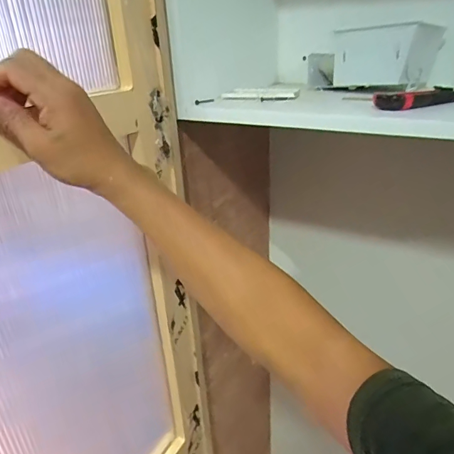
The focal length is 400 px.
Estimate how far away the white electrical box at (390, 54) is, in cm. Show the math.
Edges: (333, 45), (442, 45)
Real span ≈ 17.5 cm
Apparent span = 442 - 333 = 109 px
Depth = focal length * real span / apparent span = 400 * 17.5 / 109 = 64.2 cm
